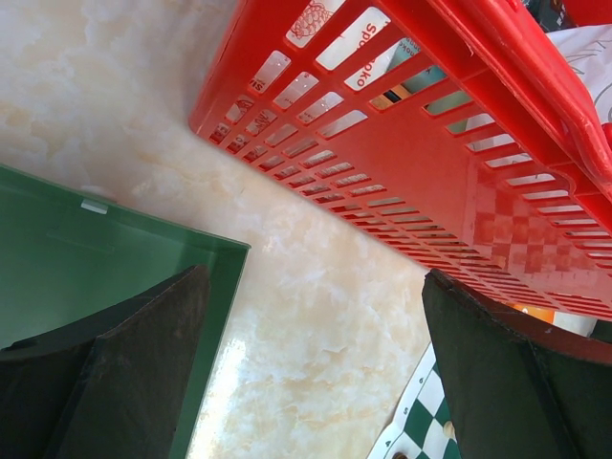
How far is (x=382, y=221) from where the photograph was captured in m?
0.315

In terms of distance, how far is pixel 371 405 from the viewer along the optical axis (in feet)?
1.188

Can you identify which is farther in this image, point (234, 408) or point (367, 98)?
point (234, 408)

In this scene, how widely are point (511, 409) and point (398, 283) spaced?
0.318 metres

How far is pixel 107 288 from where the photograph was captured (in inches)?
9.93

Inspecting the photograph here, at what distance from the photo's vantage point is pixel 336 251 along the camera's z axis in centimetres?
35.7

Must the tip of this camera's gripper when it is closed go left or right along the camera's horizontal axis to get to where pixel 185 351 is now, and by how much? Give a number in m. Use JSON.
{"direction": "left", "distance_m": 0.043}

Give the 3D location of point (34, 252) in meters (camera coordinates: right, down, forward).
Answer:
(-0.174, 0.014, 0.233)

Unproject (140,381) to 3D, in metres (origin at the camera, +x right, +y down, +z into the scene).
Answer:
(-0.044, 0.038, 0.094)

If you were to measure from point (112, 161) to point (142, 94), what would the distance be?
57 mm

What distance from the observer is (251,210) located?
1.032 feet

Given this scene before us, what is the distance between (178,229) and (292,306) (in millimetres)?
136

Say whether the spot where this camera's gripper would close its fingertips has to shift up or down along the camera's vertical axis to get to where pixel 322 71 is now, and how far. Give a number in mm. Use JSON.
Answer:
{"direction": "up", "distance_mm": 87}

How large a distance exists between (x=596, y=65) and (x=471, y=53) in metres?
0.162

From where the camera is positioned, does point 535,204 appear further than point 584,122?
Yes

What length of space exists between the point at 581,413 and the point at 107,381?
9.0cm

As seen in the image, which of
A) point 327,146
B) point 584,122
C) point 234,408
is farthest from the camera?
point 234,408

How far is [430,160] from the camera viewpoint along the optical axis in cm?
19.2

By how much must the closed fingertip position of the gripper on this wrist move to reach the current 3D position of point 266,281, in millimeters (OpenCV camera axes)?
(-39, 24, 166)

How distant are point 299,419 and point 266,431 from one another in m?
0.032

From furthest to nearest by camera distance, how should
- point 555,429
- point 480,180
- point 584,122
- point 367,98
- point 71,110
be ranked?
point 71,110 > point 480,180 > point 367,98 > point 584,122 > point 555,429

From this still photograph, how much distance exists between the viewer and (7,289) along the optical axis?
0.224 metres

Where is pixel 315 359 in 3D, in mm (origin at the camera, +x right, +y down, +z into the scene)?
(4, 115, 333)

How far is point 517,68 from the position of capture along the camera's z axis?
0.354 feet

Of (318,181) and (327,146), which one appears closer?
(327,146)

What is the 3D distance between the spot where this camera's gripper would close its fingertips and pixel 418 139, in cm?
8.5

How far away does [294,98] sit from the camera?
0.648 ft
